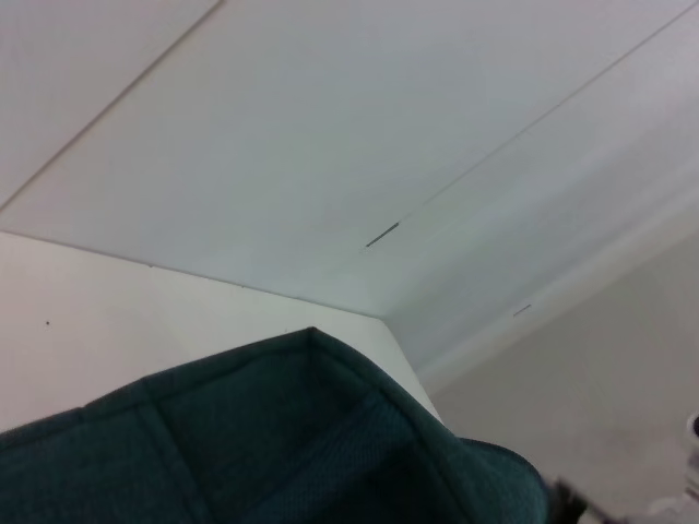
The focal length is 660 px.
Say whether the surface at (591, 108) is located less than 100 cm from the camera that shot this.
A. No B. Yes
B. Yes
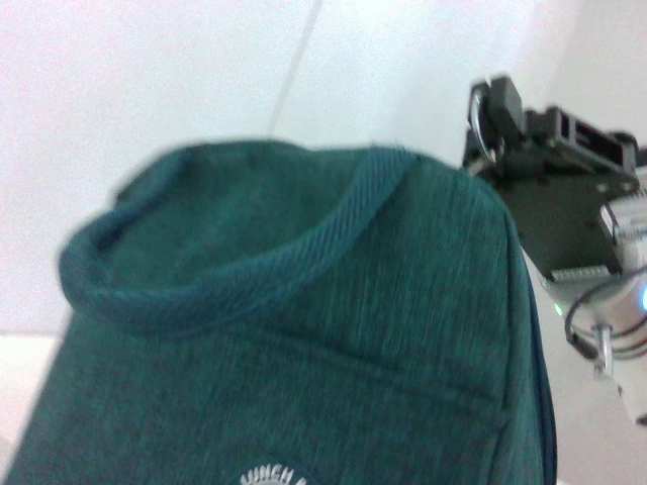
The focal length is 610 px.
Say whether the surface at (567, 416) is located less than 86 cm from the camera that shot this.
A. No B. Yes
A. No
